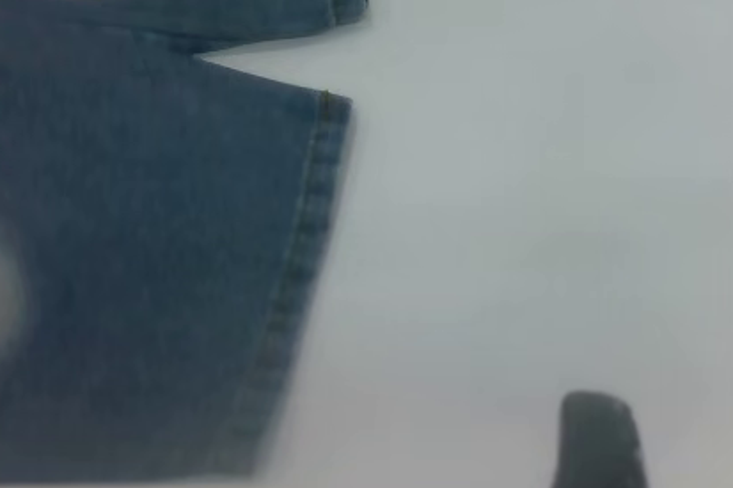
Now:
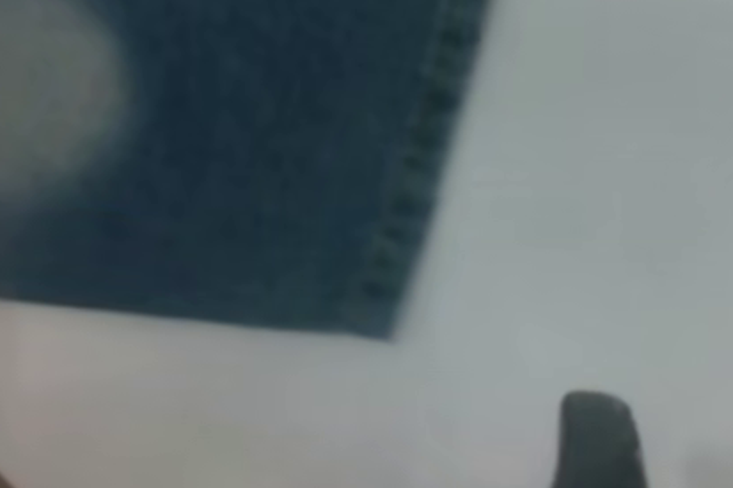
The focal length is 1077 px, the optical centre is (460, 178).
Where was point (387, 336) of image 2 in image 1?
[252, 472]
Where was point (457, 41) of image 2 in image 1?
[311, 231]
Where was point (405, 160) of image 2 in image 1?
[269, 326]
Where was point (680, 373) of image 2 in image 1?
[517, 472]
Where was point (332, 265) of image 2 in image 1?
[205, 419]
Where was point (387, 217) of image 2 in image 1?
[254, 373]
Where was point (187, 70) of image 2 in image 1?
[77, 275]
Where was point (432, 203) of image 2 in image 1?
[293, 357]
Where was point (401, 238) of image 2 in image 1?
[267, 389]
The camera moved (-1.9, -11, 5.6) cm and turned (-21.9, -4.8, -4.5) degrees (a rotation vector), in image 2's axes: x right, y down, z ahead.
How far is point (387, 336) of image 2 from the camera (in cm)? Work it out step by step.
Match in image 1: (252, 472)
Lens distortion: small
With the camera's turn undone = (252, 472) rotated by (21.9, 4.8, 4.5) degrees = (344, 39)
Shift in y = 39 − 336 = -297 px
Pixels from centre = 39 − 178 = -139 px
Depth = (focal length × move down − pixels from centre × move ahead) ÷ shift = (1077 × (-11) − (-139) × 5.6) ÷ (-297) = (-11847 − (-778.4)) ÷ (-297) = -11068.6 ÷ (-297) = 37.3 cm
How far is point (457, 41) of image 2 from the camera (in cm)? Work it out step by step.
Match in image 1: (311, 231)
Lens distortion: small
With the camera's turn undone = (311, 231) rotated by (21.9, 4.8, 4.5) degrees = (410, -202)
Shift in y = -202 − 41 = -243 px
Pixels from centre = -202 − 178 = -380 px
Depth = (focal length × move down − pixels from centre × move ahead) ÷ shift = (1077 × (-11) − (-380) × 5.6) ÷ (-243) = (-11847 − (-2128)) ÷ (-243) = -9719 ÷ (-243) = 40.0 cm
